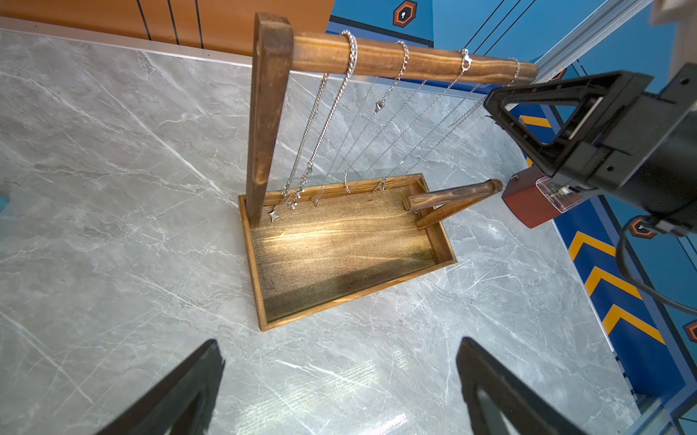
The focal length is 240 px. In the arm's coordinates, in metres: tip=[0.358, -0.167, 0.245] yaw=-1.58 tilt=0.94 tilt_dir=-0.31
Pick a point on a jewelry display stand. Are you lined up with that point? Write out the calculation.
Jewelry display stand: at (339, 249)
Spot straight below the gripper: (269, 336)
Error right in the image ≈ 0.088 m
Error up in the image ≈ 0.106 m
Image right, in the arm's axes = (cos(yaw), sin(yaw)) = (cos(-1.58), sin(-1.58)) = (-0.009, -1.000)
Image up, in the arm's axes = (-sin(yaw), cos(yaw)) = (1.000, -0.009)
Move = error right · image right + error up · image up = 0.088 · (-0.009, -1.000) + 0.106 · (1.000, -0.009) = (0.105, -0.089) m
Goal = tip + move = (0.358, -0.167) + (0.105, -0.089) = (0.463, -0.256) m
Distance to move = √(0.105² + (-0.089)²) = 0.138 m
Lined up (within 0.02 m)? 0.138 ≥ 0.02, so no
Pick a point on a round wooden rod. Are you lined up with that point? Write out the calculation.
Round wooden rod: at (320, 52)
Spot straight below the gripper: (269, 336)
Error right in the image ≈ -0.018 m (measured parallel to the ground, though from here the point appears right of the landing spot)
Error up in the image ≈ 0.125 m
Image right, in the arm's axes = (cos(yaw), sin(yaw)) = (cos(-1.58), sin(-1.58)) = (-0.009, -1.000)
Image up, in the arm's axes = (-sin(yaw), cos(yaw)) = (1.000, -0.009)
Move = error right · image right + error up · image up = -0.018 · (-0.009, -1.000) + 0.125 · (1.000, -0.009) = (0.125, 0.017) m
Goal = tip + move = (0.358, -0.167) + (0.125, 0.017) = (0.483, -0.150) m
Distance to move = √(0.125² + 0.017²) = 0.126 m
Lined up (within 0.02 m)? 0.126 ≥ 0.02, so no
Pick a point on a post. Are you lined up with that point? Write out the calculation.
Post: at (272, 59)
Spot straight below the gripper: (269, 336)
Error right in the image ≈ -0.040 m
Error up in the image ≈ 0.119 m
Image right, in the arm's axes = (cos(yaw), sin(yaw)) = (cos(-1.58), sin(-1.58)) = (-0.009, -1.000)
Image up, in the arm's axes = (-sin(yaw), cos(yaw)) = (1.000, -0.009)
Move = error right · image right + error up · image up = -0.040 · (-0.009, -1.000) + 0.119 · (1.000, -0.009) = (0.119, 0.039) m
Goal = tip + move = (0.358, -0.167) + (0.119, 0.039) = (0.477, -0.128) m
Distance to move = √(0.119² + 0.039²) = 0.125 m
Lined up (within 0.02 m)? 0.125 ≥ 0.02, so no
